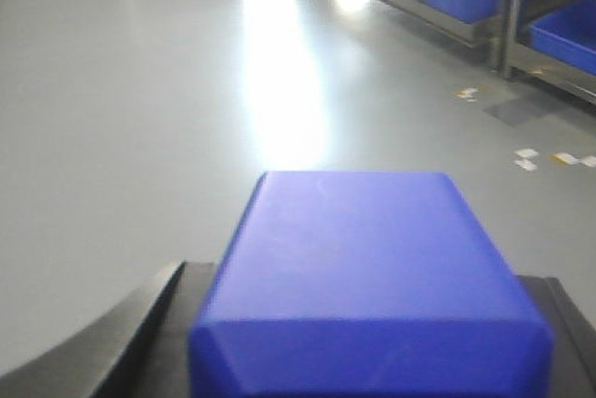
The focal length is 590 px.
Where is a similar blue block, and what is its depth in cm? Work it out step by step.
Pixel: (370, 342)
Edge pixels: (190, 334), (550, 334)
Size in the image = 550 - 190 = 360 px
Physical size ~ 4.4 cm
Depth = focal length * physical size / size in the image = 590 * 4.4 / 360 = 7.2 cm
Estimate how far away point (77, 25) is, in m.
3.21
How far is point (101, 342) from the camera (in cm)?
8.5
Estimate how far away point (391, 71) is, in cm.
266.4
